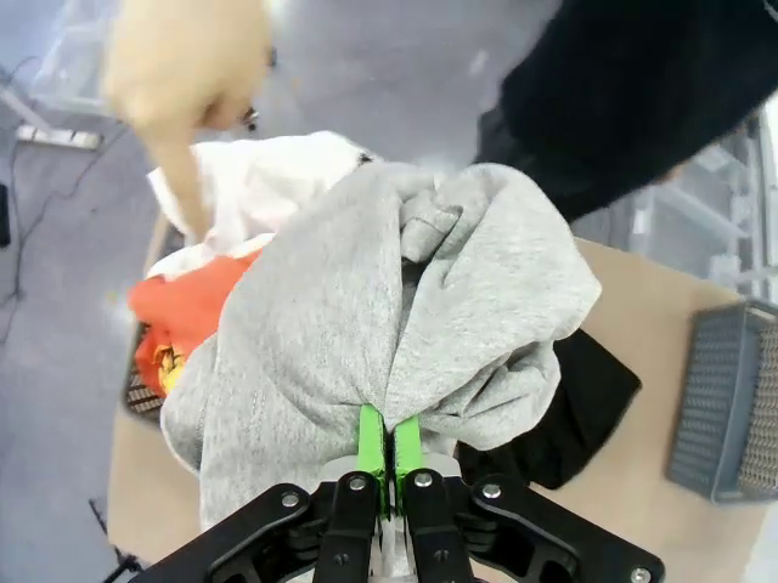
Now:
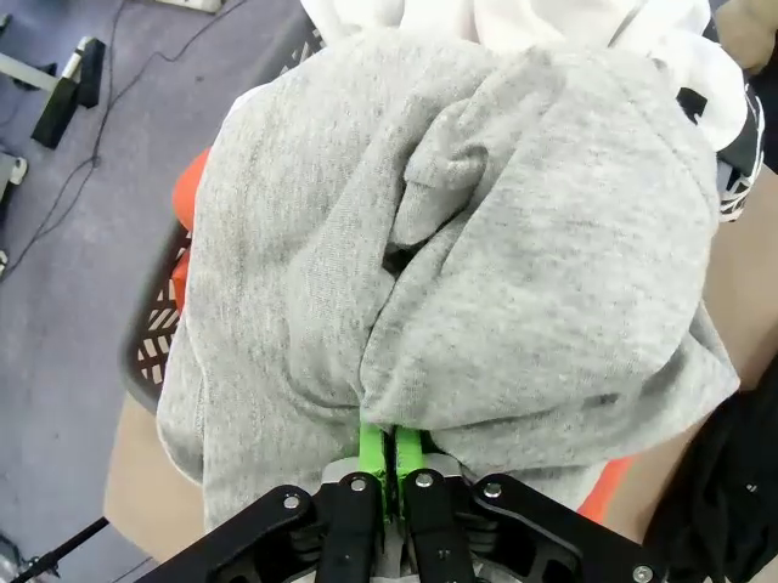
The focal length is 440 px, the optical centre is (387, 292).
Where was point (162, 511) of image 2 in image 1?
[148, 521]
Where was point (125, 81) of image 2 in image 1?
[31, 220]
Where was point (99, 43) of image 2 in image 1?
[1, 186]
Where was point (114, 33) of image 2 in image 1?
[13, 175]
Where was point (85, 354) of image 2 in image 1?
[44, 469]
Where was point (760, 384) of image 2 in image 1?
hidden
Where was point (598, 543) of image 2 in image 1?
on the gripper
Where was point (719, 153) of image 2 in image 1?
hidden
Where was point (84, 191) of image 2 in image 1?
[14, 324]
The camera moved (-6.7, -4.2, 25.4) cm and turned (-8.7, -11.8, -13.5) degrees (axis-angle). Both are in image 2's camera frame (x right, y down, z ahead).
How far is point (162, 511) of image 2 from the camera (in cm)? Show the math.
In image 1: (148, 521)
Lens distortion: too large to triangulate
Estimated depth ≈ 34.1 cm
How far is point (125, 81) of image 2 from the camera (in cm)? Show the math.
In image 1: (31, 220)
Lens distortion: too large to triangulate
Estimated depth ≈ 125.0 cm
